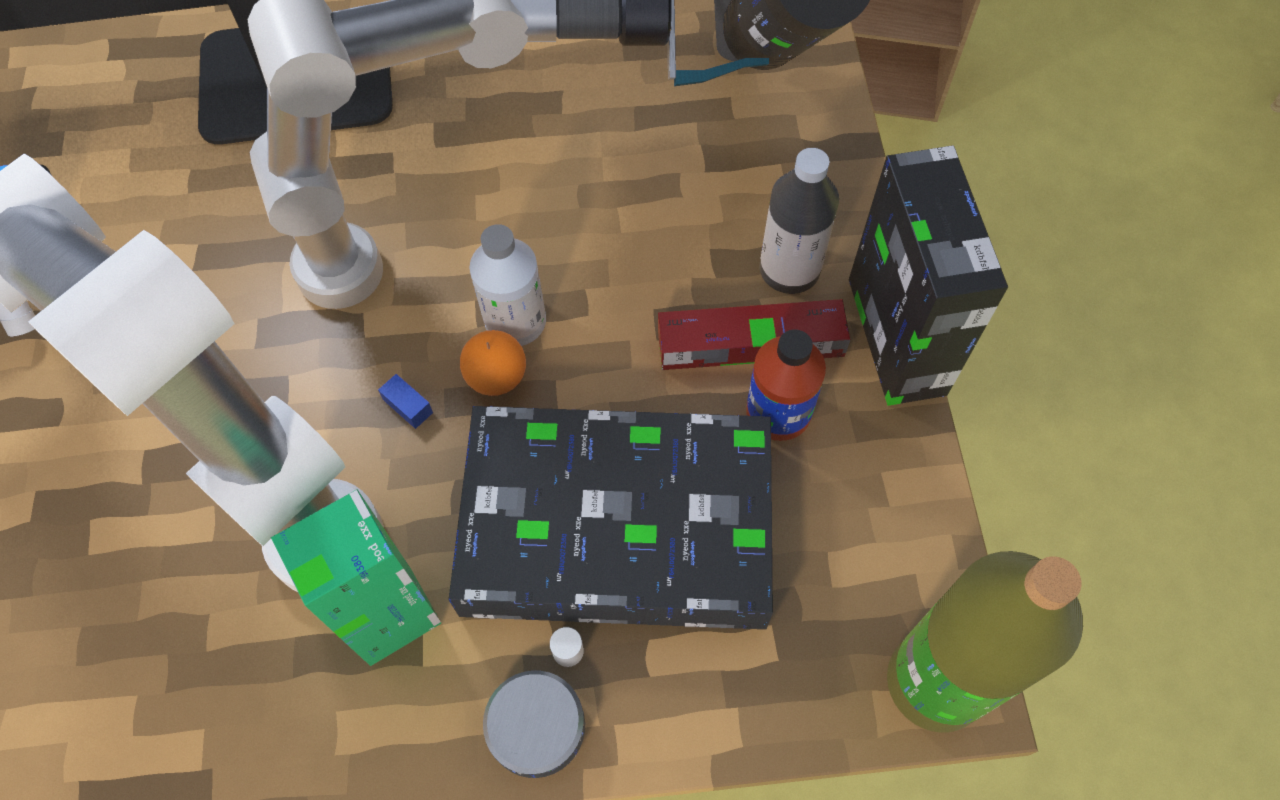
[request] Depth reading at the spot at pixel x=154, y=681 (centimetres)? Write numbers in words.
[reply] ninety-five centimetres
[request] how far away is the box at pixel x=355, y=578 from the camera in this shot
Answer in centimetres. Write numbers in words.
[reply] seventy-nine centimetres
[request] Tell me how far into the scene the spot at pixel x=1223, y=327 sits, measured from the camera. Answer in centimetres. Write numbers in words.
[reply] two hundred eighteen centimetres
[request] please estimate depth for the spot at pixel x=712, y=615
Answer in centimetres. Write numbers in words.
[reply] ninety-three centimetres
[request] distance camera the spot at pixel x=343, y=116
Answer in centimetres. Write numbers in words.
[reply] one hundred twenty-two centimetres
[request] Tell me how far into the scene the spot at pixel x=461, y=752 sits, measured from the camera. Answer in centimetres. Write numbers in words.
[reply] ninety-two centimetres
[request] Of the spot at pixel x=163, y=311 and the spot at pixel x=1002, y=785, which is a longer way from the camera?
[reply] the spot at pixel x=1002, y=785
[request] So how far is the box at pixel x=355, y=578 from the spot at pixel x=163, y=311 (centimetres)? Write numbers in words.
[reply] twenty-four centimetres
